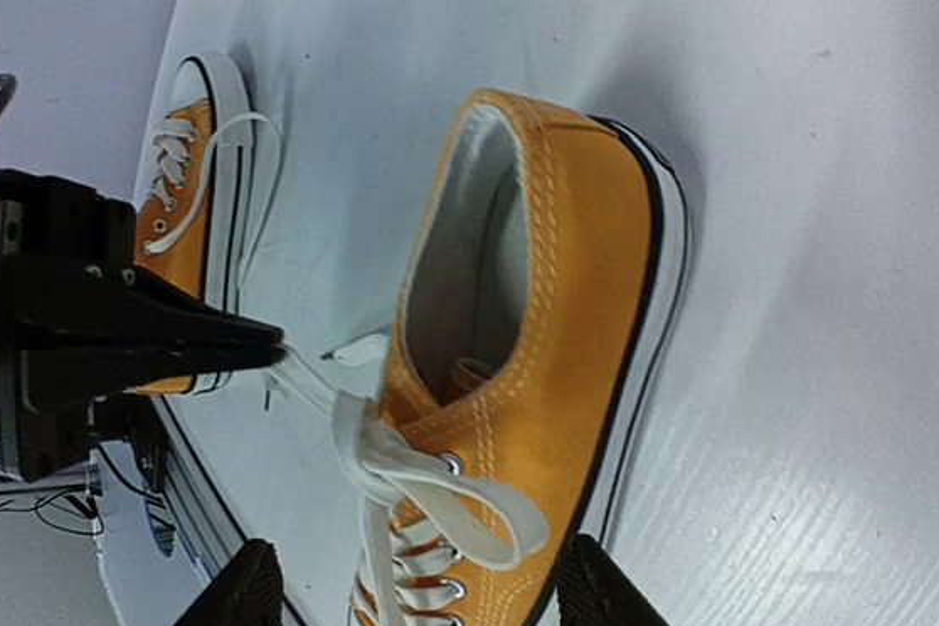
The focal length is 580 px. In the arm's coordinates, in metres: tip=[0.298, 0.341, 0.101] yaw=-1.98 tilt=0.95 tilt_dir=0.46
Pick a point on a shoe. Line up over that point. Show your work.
Shoe: at (202, 217)
Where the gripper would land: (670, 452)
Offset right in the picture ≈ -0.289 m
Offset up in the picture ≈ 0.110 m
Picture right, in the arm's axes = (cos(yaw), sin(yaw)) = (cos(-1.98), sin(-1.98)) = (-0.398, -0.917)
Picture up, in the arm's axes = (-sin(yaw), cos(yaw)) = (0.917, -0.398)
Move = offset right × picture right + offset up × picture up = -0.289 × (-0.398, -0.917) + 0.110 × (0.917, -0.398) = (0.216, 0.221) m
Target = tip + move = (0.298, 0.341) + (0.216, 0.221) = (0.514, 0.562) m
Distance to move = √(0.216² + 0.221²) = 0.309 m
Already lined up (within 0.02 m)? 0.309 ≥ 0.02, so no
